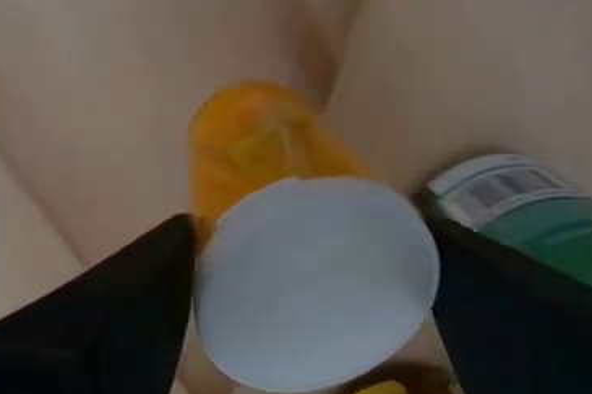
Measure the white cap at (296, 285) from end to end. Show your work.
True size ≈ 4.4 cm
Edges: (197, 285), (437, 285)
Size in the image = 437 - 197 = 240 px
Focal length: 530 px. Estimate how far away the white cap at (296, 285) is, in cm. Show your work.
Depth = focal length * true size / size in the image = 530 * 4.4 / 240 = 9.7 cm
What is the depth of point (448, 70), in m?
0.169
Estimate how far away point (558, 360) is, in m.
0.066
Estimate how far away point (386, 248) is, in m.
0.091
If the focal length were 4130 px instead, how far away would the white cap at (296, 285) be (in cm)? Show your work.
Depth = focal length * true size / size in the image = 4130 * 4.4 / 240 = 75.7 cm
